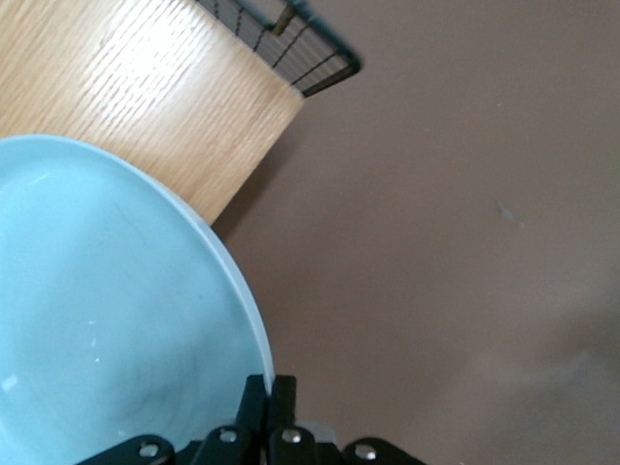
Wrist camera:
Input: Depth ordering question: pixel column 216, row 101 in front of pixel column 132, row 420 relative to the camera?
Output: No
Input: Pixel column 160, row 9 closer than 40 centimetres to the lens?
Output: Yes
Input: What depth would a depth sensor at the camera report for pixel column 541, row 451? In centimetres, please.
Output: About 54.0 centimetres
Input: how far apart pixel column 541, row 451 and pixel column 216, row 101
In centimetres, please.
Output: About 56.0 centimetres
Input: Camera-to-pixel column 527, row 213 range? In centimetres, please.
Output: About 46.7 centimetres
